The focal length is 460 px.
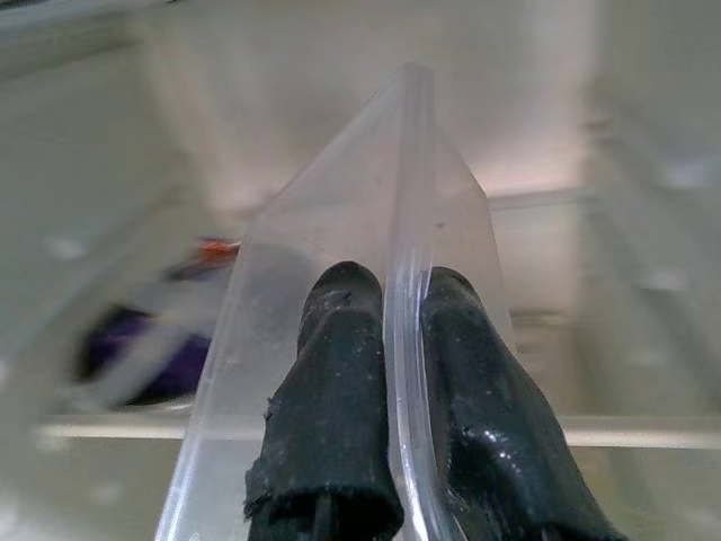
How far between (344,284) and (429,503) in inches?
1.40

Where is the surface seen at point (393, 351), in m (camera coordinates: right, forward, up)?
(0.005, 0.075, -0.014)

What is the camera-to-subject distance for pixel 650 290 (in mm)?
292

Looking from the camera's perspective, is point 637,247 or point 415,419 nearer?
point 415,419

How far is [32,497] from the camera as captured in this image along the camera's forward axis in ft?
0.849

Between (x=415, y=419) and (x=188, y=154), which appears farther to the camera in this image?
(x=188, y=154)

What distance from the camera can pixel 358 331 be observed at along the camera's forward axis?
0.218 feet

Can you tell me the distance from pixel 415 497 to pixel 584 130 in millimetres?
356

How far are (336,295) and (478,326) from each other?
23 mm

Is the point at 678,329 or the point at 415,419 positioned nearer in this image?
the point at 415,419

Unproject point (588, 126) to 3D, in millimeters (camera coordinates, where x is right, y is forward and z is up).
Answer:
(175, 349, 107)

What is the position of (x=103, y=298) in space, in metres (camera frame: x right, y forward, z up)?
(-0.171, 0.304, -0.021)

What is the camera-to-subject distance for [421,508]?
2.63 inches

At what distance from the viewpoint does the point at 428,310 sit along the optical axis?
0.075 metres

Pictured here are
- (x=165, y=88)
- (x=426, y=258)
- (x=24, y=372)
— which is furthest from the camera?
(x=165, y=88)

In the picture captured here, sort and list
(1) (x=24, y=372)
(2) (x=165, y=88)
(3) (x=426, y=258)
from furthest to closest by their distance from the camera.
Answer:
1. (2) (x=165, y=88)
2. (1) (x=24, y=372)
3. (3) (x=426, y=258)

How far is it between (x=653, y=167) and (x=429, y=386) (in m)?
0.290

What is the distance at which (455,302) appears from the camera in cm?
7.3

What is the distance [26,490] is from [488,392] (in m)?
0.302

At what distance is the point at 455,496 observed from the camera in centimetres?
6.2

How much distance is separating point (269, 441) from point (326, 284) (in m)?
0.030

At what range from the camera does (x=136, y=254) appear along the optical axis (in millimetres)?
336

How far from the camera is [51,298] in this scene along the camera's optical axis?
0.275 meters
